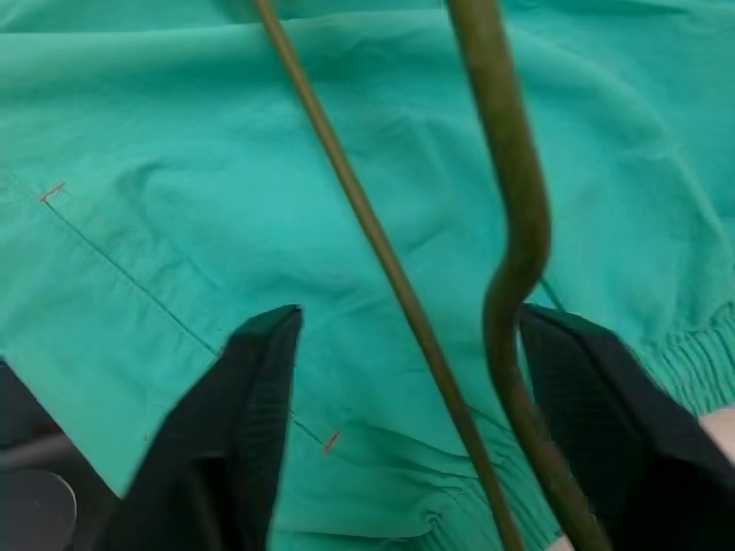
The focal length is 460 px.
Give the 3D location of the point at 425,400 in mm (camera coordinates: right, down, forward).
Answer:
(21, 41, 149)

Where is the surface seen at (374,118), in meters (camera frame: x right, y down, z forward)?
(0.005, -0.055, 0.158)

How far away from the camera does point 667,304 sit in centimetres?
15.7

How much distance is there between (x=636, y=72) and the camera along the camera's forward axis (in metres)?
0.18

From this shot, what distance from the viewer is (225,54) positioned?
156 mm

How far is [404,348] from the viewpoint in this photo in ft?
0.50

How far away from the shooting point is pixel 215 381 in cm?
7.2

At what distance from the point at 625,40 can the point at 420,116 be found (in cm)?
9.6

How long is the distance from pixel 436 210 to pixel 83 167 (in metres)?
0.13

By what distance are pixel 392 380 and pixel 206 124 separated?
0.11 metres

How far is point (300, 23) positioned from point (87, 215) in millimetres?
98

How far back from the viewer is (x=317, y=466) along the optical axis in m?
0.14

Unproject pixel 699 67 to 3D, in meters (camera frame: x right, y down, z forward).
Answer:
(0.134, -0.083, 0.178)

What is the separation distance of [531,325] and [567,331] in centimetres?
1.3

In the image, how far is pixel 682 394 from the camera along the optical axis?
153 millimetres

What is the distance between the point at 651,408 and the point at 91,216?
0.17 m

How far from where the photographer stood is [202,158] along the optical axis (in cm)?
16.0

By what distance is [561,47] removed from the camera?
175 millimetres
